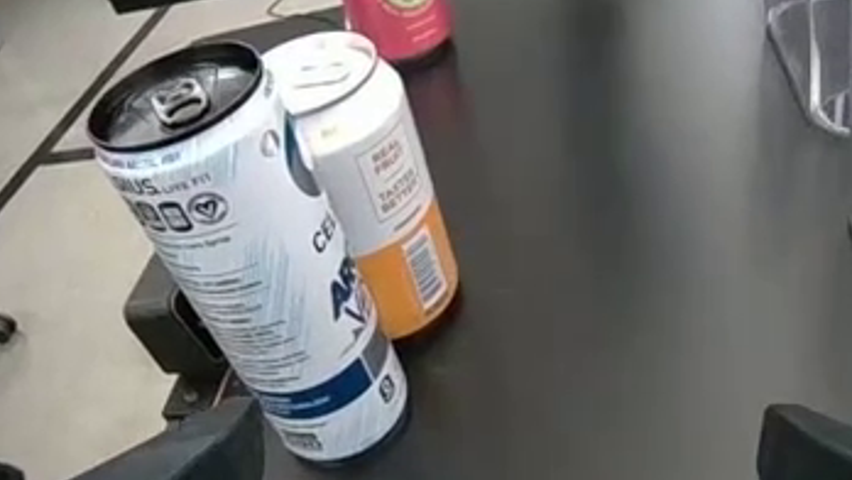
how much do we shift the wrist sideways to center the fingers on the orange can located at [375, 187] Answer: left 3.5 cm
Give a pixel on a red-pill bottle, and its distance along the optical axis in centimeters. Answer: not visible
